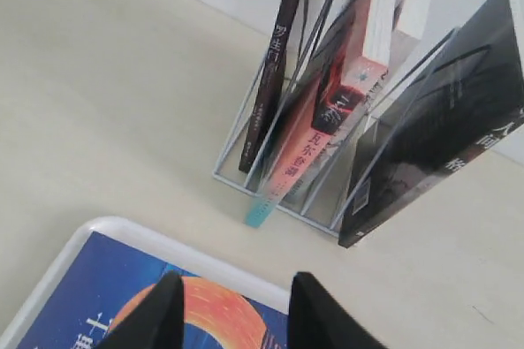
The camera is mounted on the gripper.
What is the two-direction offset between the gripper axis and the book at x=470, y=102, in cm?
16.3cm to the right, 2.1cm up
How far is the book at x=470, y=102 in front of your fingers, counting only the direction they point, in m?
0.206m
